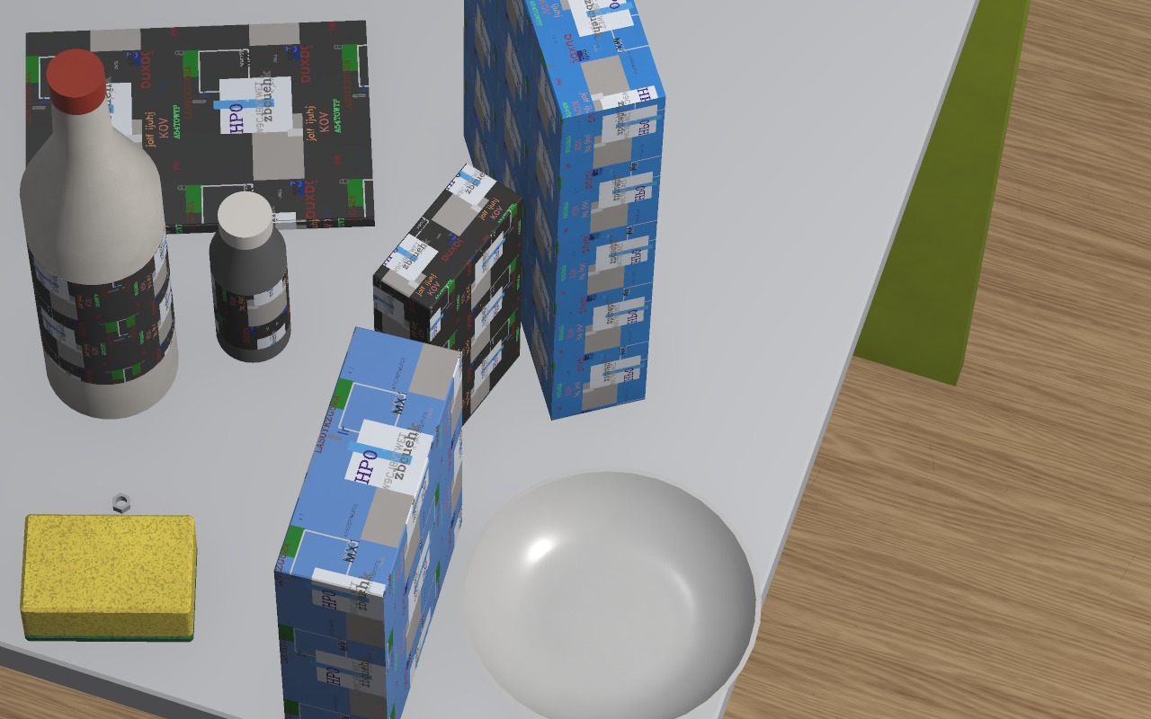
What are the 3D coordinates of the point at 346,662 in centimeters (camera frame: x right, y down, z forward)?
(-12.1, 16.0, 251.7)

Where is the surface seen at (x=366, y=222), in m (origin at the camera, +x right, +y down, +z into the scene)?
(-0.122, -0.080, 2.772)

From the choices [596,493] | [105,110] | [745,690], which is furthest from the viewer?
[745,690]

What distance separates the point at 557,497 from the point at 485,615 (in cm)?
8.2

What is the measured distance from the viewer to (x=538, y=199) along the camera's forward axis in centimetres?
257.6

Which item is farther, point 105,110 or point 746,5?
point 746,5

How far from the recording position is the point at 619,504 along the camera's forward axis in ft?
8.761

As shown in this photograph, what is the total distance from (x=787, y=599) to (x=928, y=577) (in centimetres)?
10.6

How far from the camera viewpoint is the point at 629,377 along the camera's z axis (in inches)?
106.08

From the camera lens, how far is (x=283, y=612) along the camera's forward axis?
2485 mm

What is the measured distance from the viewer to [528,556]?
2660 mm

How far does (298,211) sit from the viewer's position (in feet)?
9.085

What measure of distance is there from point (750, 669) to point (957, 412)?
267mm

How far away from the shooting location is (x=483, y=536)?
8.671 ft

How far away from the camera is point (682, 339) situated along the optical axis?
2743 mm

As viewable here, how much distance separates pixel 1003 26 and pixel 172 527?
0.797 meters

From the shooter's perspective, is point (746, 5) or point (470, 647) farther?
point (746, 5)

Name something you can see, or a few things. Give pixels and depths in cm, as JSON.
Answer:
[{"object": "sponge", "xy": [109, 578], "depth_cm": 261.5}]
